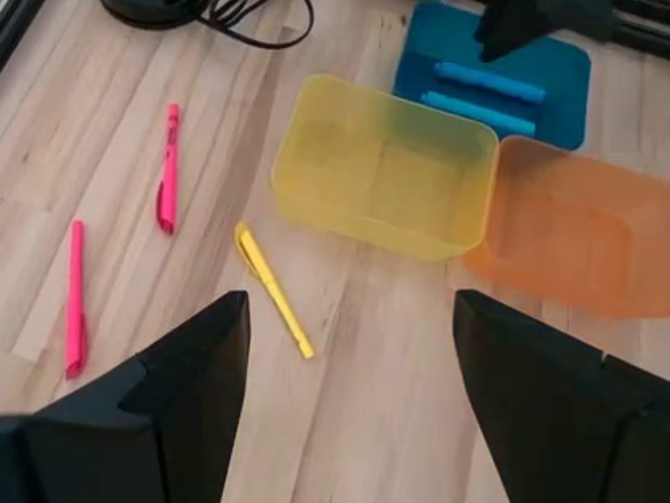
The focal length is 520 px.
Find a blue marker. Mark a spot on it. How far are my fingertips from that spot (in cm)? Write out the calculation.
Where the fingertips would meet: at (356, 318), depth ≈ 11.0 cm
Blue marker: at (452, 71), depth ≈ 55.2 cm
Forward = object depth - fingertip depth = 55.2 - 11.0 = 44.2 cm
Right of the fingertips ≈ 14.3 cm
Down from the fingertips ≈ -18.6 cm
Distance = √(forward² + right² + down²) = √(44.2² + 14.3² + (-18.6)²) = 50.0 cm
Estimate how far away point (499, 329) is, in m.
0.086
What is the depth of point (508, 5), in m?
0.394
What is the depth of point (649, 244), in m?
0.496
